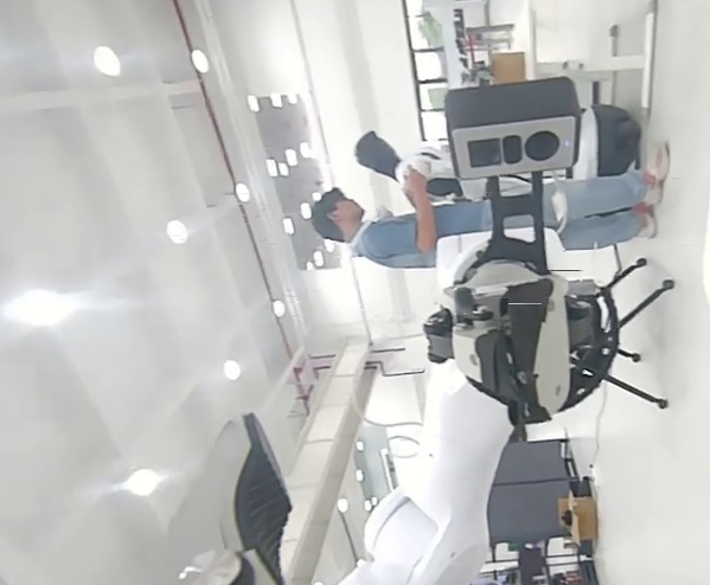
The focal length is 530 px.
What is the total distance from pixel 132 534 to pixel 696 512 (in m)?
4.477

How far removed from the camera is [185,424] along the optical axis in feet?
18.399

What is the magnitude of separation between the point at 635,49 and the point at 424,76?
4.455 metres

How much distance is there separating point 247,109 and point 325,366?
3.305m

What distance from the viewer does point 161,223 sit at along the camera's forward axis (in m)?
6.004

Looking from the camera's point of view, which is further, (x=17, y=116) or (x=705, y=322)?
(x=17, y=116)

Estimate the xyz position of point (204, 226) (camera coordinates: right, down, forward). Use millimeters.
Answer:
(-1433, -604, 6445)

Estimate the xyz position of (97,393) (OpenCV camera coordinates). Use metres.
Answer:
(-1.919, 0.873, 4.909)

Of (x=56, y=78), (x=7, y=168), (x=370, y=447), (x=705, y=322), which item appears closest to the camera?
(x=705, y=322)

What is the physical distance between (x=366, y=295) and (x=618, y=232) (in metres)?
5.022

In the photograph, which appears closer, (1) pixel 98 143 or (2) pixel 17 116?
(2) pixel 17 116

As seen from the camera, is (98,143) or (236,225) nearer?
(98,143)

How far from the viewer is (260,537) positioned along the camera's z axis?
10.3 centimetres

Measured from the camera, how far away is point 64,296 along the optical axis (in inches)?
192.84

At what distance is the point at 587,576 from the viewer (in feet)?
12.660

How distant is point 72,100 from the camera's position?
539.8cm

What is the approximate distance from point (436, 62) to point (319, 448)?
489.8cm

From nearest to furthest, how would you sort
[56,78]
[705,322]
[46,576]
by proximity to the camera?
[705,322], [46,576], [56,78]

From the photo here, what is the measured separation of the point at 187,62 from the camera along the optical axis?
6.916 metres

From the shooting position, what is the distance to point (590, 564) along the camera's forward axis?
12.738ft

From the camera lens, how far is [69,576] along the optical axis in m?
4.322

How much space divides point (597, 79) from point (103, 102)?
14.124ft

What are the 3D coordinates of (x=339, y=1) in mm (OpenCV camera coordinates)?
(-18, -3247, 7012)
